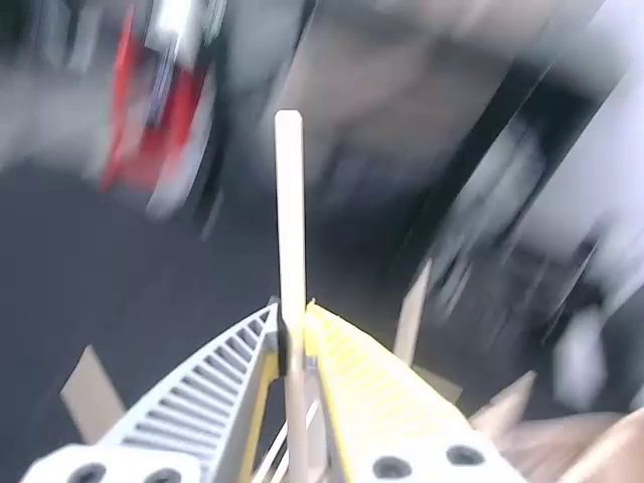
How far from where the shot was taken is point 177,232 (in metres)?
0.472

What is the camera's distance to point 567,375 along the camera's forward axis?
0.460 meters

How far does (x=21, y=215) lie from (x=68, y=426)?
0.728 feet

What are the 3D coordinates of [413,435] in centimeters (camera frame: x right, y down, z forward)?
(1.8, 3.5, 7.9)

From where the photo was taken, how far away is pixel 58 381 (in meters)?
0.348

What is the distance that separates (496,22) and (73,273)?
1.562 ft

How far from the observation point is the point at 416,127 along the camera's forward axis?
0.586 m

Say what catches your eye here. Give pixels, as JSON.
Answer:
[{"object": "half-hidden chopstick", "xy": [289, 201]}]

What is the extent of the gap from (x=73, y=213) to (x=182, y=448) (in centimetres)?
44.5

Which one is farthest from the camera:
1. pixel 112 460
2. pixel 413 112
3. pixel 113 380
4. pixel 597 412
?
pixel 413 112

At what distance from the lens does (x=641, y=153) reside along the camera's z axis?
1241 millimetres

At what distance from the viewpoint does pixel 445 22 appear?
48.4 cm

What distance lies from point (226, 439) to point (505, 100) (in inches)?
20.47

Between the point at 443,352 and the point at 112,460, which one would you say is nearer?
the point at 112,460

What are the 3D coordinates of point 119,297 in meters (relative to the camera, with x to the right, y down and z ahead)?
(-0.171, 0.055, 0.408)

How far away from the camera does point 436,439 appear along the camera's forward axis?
0.078m

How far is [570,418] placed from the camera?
429 millimetres

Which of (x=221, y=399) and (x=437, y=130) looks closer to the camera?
(x=221, y=399)
